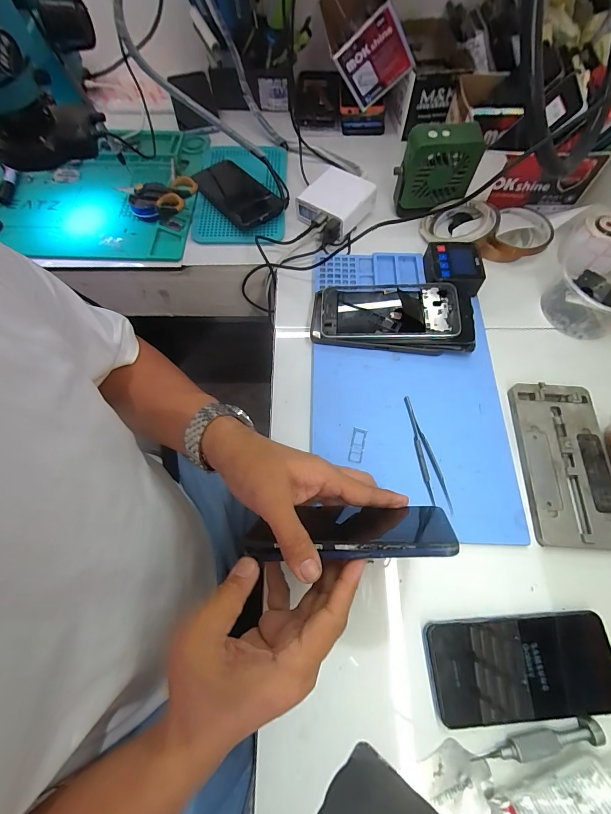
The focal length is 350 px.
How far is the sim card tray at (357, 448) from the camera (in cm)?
38.7
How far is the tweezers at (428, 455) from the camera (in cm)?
38.1
